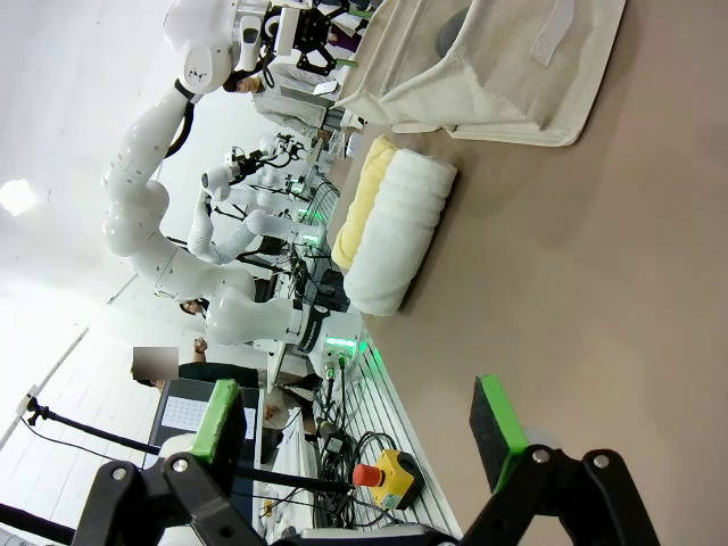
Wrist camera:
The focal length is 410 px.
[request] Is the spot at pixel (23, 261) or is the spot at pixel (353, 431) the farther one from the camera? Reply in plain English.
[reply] The more distant is the spot at pixel (23, 261).
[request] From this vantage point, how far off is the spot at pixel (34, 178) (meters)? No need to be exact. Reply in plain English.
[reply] That's 3.8 m.
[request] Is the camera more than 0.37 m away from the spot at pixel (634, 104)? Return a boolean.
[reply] false
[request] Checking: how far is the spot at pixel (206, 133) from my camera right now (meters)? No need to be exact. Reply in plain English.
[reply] Approximately 4.4 m.
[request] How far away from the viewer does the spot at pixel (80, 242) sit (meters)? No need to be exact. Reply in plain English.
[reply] 4.2 m or so.
